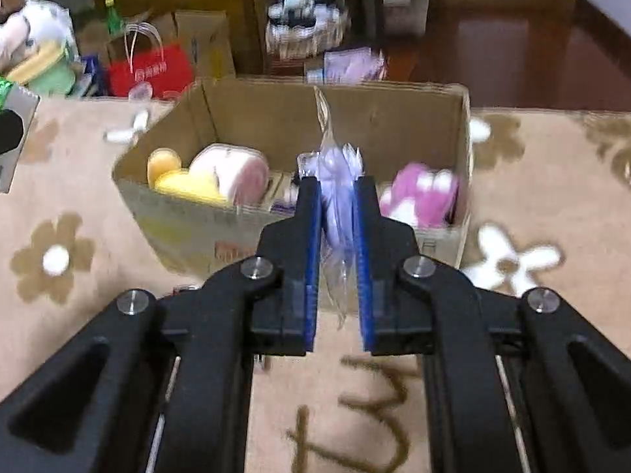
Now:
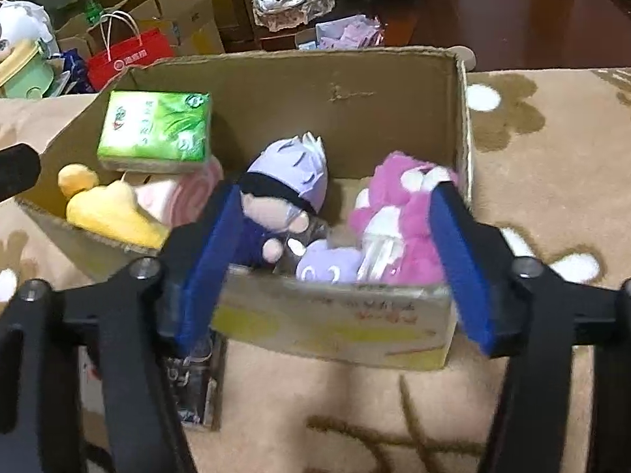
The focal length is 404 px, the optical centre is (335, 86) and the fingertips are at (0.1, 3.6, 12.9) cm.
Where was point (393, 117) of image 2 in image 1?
[412, 137]
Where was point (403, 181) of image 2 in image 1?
[418, 184]
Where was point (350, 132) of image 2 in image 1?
[377, 147]
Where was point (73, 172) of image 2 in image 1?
[161, 156]
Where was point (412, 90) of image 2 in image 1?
[428, 119]
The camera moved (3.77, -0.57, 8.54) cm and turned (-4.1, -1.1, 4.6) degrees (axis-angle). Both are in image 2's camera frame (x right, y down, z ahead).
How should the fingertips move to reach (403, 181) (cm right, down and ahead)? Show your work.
Same point in image 1: (418, 184)
Lens distortion: small
With the camera's turn undone = (418, 184) rotated by (4.1, 1.1, -4.6) degrees = (431, 147)
Shift in y = 147 − 181 = -34 px
Pixels from centre = 147 − 86 = 61 px
Depth = (focal length × move down − pixels from centre × move ahead) / shift = (404 × (-0.57) − 61 × 8.54) / (-34) = (-230.28 − 520.94) / (-34) = -751.22 / (-34) = 22.1 cm
Right of the camera ≈ 3.8 cm
Down from the camera ≈ 5.4 cm
From the fingertips = (right, down, depth) − fingertips = (3.8, 5.4, 22.1) − (0.1, 3.6, 12.9) = (3.7, 1.8, 9.2) cm
Would closing now pinch that exact spot? no
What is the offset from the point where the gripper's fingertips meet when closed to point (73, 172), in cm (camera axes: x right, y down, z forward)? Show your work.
Same point in image 1: (161, 156)
Lens distortion: too large to triangulate
Estimated depth ≈ 19.7 cm
Right of the camera ≈ -15.4 cm
Down from the camera ≈ 5.1 cm
From the fingertips = (right, down, depth) − fingertips = (-15.4, 5.1, 19.7) − (0.1, 3.6, 12.9) = (-15.5, 1.5, 6.8) cm
Would closing now pinch that exact spot? no
